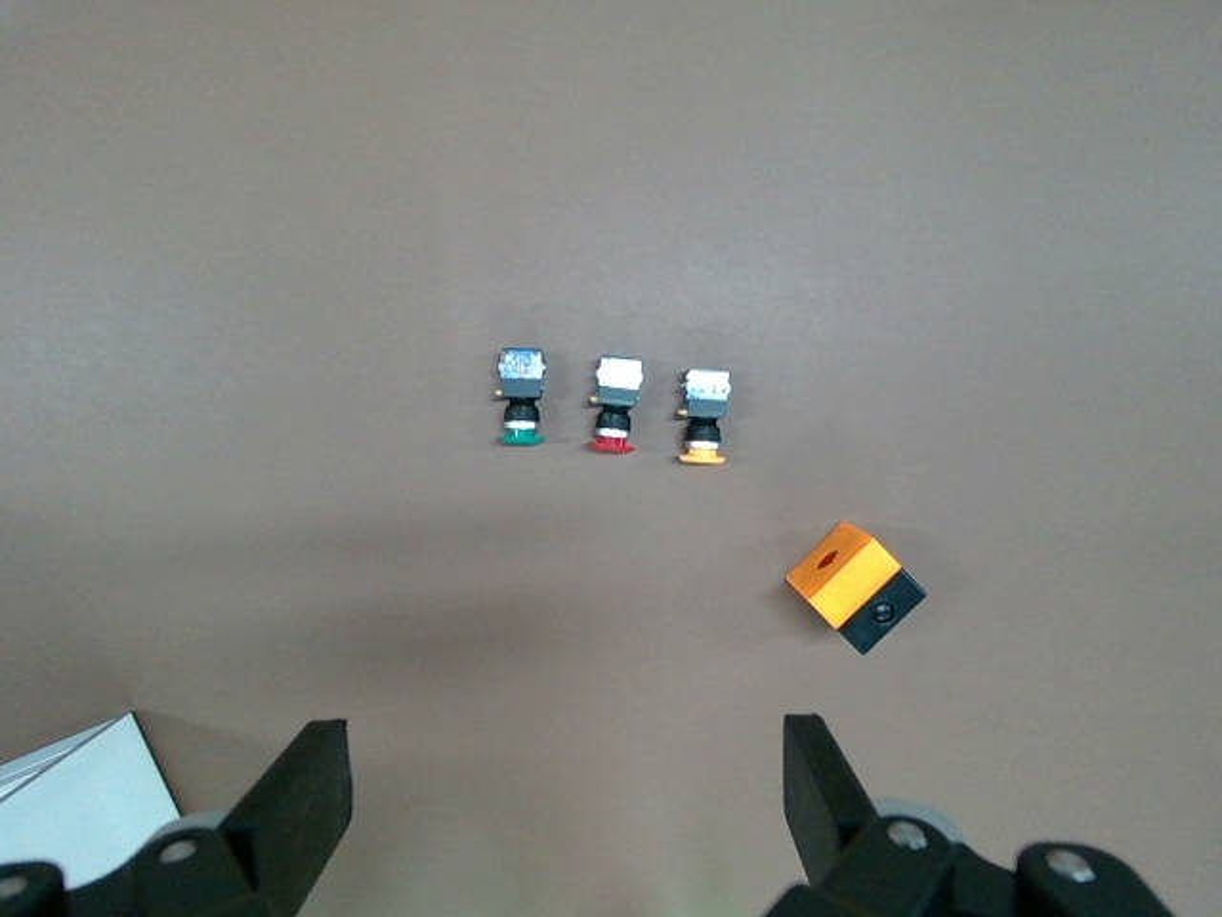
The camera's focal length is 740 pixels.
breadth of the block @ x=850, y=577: 8.9 centimeters
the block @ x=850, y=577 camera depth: 57.5 centimeters
